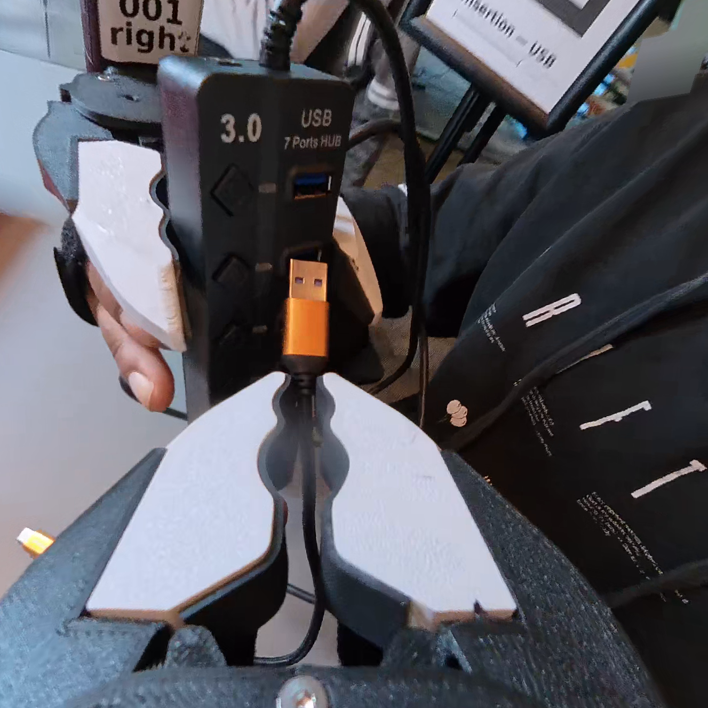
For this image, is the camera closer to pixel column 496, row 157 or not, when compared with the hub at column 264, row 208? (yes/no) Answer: no
